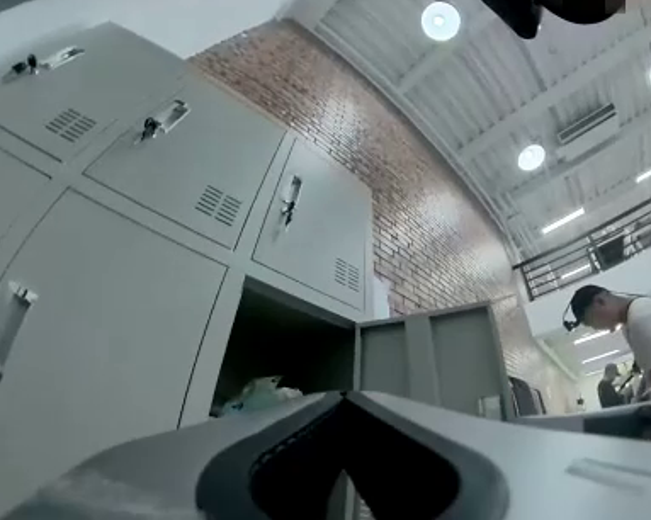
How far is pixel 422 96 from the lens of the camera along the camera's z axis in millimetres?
3581

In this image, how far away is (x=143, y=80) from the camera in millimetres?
406

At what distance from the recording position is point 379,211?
1.644 m

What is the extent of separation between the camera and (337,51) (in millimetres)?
3083

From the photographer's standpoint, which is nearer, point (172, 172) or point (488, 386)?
point (488, 386)

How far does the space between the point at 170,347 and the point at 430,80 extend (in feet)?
15.239

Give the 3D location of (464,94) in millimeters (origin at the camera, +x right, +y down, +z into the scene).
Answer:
(2265, -2717, 3443)

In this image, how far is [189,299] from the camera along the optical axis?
320mm

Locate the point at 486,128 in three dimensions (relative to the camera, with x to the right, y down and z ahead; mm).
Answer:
(2857, -2348, 3802)

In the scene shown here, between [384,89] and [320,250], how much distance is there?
13.145 ft

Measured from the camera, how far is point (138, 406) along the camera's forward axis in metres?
0.226

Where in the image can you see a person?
(629,328)

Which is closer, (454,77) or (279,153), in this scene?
(279,153)

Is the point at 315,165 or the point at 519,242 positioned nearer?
the point at 315,165

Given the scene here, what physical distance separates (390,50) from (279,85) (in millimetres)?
2814

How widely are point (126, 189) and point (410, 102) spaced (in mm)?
4407

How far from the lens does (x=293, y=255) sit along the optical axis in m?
0.473

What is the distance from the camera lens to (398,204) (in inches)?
74.08
